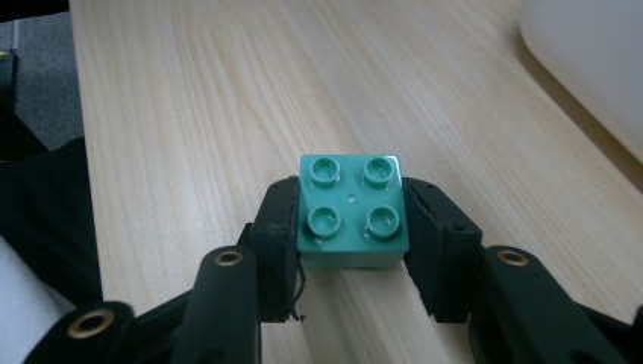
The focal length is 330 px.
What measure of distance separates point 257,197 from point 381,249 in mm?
58

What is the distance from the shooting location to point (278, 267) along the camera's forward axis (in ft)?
0.233

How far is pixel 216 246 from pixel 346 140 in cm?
6.5

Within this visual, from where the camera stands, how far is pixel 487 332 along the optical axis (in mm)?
65

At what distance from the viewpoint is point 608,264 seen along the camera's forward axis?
11.0 cm

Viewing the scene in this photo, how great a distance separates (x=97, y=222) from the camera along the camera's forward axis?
122mm

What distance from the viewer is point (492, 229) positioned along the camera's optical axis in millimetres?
117

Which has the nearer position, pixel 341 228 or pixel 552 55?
pixel 341 228

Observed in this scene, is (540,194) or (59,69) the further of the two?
(59,69)

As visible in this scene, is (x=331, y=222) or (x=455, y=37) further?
(x=455, y=37)

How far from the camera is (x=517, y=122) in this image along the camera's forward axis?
13.9cm

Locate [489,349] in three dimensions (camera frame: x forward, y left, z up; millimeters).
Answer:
(63, -33, -32)

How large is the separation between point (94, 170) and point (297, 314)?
0.100 m

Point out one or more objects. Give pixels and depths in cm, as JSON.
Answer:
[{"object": "wooden table", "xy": [188, 114], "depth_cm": 14.5}, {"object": "green four-stud brick", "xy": [349, 220], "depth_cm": 8.9}]

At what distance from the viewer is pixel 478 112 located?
0.463 ft

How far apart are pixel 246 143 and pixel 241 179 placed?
0.017 meters

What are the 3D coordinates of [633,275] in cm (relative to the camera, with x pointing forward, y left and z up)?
(10.8, -10.3, -3.1)

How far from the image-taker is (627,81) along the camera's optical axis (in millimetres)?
111
